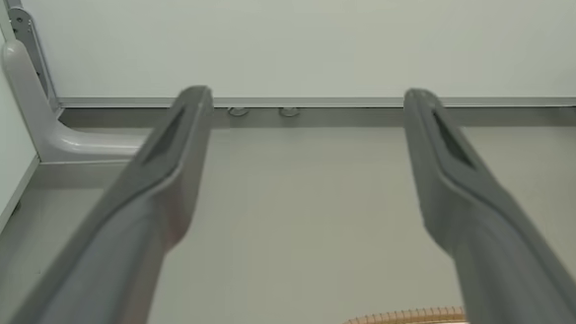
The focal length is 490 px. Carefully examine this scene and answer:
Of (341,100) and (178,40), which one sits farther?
(341,100)

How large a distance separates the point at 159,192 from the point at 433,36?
2.291 ft

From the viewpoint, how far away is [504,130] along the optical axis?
2.792ft

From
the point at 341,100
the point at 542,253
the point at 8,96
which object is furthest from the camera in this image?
the point at 341,100

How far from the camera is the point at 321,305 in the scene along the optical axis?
0.614 meters

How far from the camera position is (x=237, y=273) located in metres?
0.642

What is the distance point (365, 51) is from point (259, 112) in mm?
240

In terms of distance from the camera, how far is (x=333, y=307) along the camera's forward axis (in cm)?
61.2

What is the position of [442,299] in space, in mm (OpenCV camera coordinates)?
(189, 165, 621)

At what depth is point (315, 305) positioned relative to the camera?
0.613 m

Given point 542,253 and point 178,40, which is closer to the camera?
point 542,253

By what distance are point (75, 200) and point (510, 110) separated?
758mm

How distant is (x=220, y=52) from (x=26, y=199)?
13.88 inches

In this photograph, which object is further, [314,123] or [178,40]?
[314,123]

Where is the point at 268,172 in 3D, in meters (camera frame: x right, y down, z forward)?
(-0.028, 0.015, 0.767)

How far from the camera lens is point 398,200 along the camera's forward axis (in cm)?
73.2

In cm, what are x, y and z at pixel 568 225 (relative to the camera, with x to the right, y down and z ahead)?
(40.2, 8.9, 70.6)

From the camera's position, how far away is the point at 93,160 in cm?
66.8

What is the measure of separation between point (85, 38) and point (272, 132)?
332 mm

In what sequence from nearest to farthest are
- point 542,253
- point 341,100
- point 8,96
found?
point 542,253 → point 8,96 → point 341,100

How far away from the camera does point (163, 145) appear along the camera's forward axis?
88mm

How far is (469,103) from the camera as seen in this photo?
799 mm

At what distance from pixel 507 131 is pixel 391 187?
0.883ft
